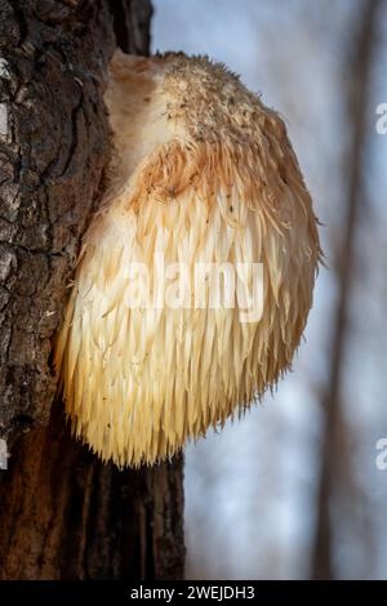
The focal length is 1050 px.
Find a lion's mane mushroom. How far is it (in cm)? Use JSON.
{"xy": [187, 218], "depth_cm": 48.8}
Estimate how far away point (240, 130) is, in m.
0.519
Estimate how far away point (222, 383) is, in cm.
48.9
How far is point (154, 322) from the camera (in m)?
0.477
